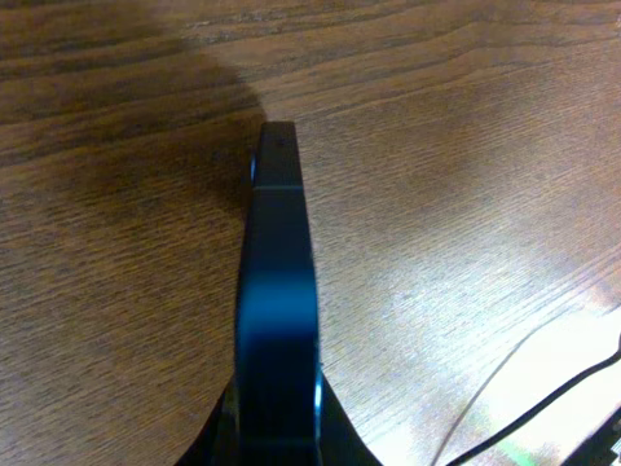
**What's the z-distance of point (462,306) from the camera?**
20.2 cm, roughly.

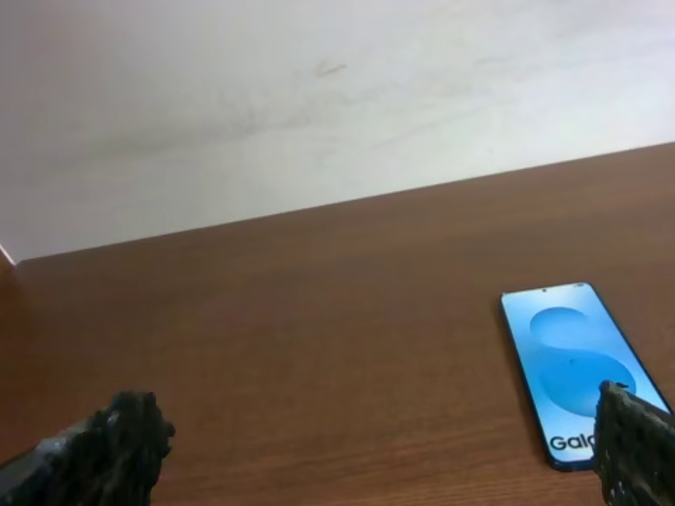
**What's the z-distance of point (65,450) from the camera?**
7.1 cm, roughly.

